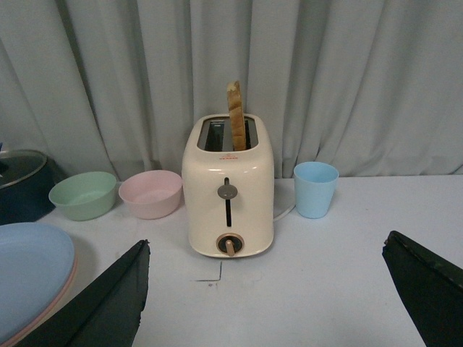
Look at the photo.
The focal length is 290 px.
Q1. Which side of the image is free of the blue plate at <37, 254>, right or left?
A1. Right.

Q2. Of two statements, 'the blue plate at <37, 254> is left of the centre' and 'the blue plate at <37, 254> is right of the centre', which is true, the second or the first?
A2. The first.

